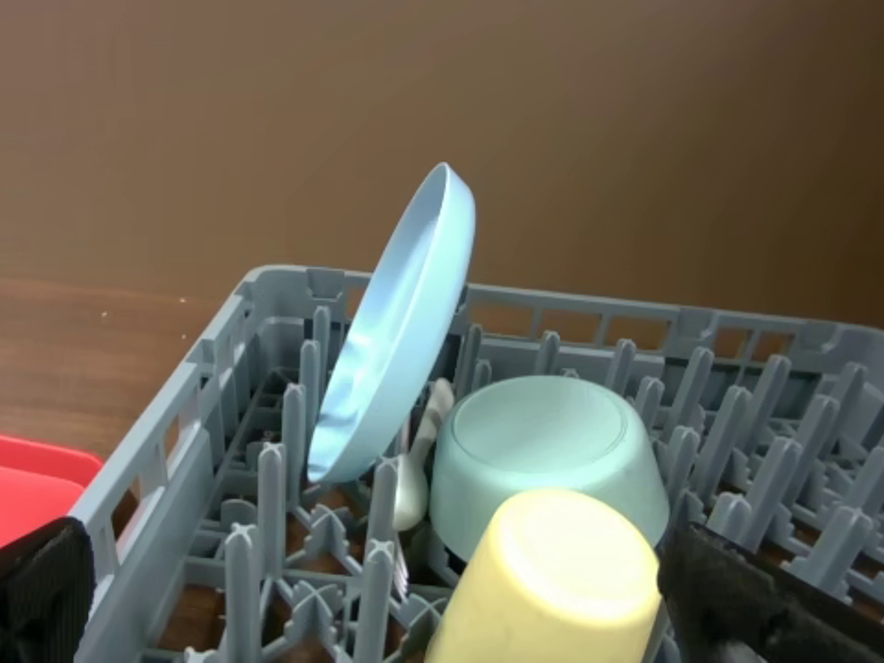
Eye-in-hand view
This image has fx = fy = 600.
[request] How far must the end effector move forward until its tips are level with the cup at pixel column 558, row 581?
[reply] Looks like 6.2 cm.
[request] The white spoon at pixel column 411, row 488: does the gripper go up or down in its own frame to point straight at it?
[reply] Shift down.
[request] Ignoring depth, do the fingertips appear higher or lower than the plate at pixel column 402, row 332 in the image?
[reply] The fingertips are lower in the image.
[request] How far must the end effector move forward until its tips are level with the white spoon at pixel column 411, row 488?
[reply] Looks like 17.1 cm.
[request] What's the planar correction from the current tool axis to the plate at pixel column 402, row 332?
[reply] It's 0.9 cm right and 3.0 cm down in the gripper's frame.
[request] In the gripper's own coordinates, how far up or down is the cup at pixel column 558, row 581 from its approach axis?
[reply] For the arm to point straight at the cup at pixel column 558, row 581, its up/down shift in the gripper frame is 7.4 cm down.
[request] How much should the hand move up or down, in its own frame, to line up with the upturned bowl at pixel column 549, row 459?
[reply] It's 9.0 cm down.
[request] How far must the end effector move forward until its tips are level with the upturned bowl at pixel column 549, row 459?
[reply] Looks like 14.4 cm.
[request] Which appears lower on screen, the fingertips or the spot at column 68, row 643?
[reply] The spot at column 68, row 643 is lower in the picture.
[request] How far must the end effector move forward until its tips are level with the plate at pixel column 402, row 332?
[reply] Looks like 14.8 cm.
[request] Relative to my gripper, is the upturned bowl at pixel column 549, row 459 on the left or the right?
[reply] Right!
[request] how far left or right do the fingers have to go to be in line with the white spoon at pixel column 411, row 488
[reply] Estimate: 1.6 cm right.
